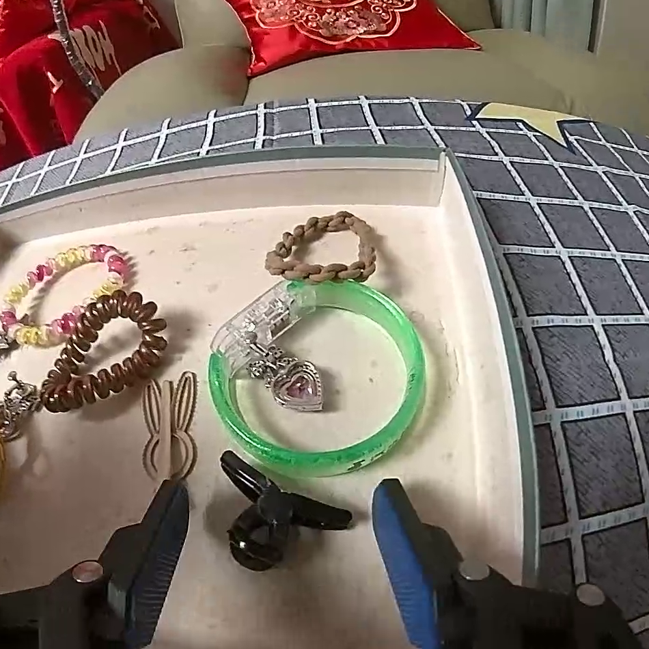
1. Looking from the bottom of the picture upward, is the heart charm seen later than the black hair clip?
A. no
B. yes
B
2. If the image were displayed upside down on a monitor, which of the heart charm or the black hair clip would a viewer see further down the screen?
A. the heart charm
B. the black hair clip
A
